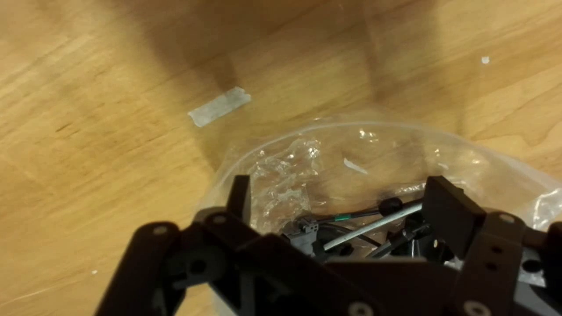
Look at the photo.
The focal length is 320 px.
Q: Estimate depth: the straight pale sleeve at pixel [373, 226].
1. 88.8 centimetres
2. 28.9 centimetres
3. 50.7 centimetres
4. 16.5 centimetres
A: 2
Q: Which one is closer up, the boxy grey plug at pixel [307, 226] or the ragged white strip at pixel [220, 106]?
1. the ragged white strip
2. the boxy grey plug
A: 1
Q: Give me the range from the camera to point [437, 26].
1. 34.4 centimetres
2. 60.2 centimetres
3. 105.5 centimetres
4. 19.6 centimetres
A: 4
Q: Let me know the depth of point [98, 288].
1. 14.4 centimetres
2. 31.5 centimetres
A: 2
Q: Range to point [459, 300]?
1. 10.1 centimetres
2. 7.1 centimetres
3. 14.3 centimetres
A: 2
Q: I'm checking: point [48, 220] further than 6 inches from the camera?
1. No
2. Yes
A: 2
